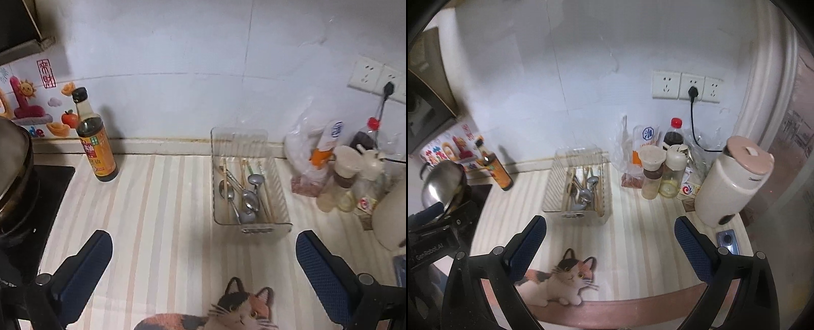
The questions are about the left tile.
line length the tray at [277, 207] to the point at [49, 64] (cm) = 64.6
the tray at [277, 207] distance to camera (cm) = 50.4
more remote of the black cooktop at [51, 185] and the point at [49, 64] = black cooktop at [51, 185]
